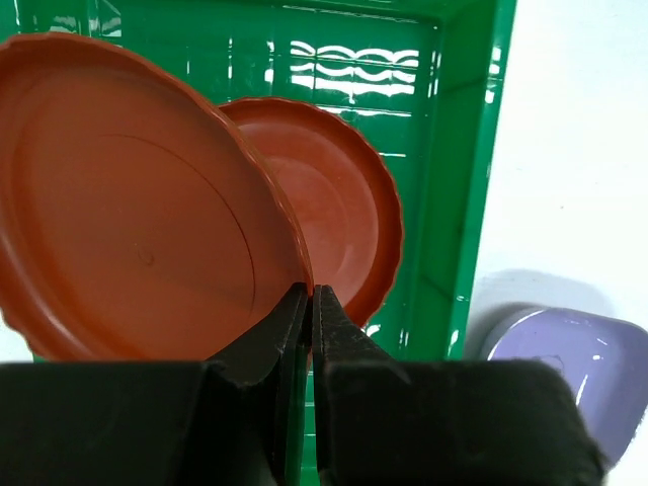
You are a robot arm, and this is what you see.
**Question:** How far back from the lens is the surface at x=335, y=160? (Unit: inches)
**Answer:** 10.1

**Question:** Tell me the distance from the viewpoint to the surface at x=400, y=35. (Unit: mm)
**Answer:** 249

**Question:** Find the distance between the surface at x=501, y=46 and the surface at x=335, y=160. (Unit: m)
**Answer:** 0.111

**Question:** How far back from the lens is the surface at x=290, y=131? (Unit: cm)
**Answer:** 24.9

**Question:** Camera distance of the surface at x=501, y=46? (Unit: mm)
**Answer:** 202

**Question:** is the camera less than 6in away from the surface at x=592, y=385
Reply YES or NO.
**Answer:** NO

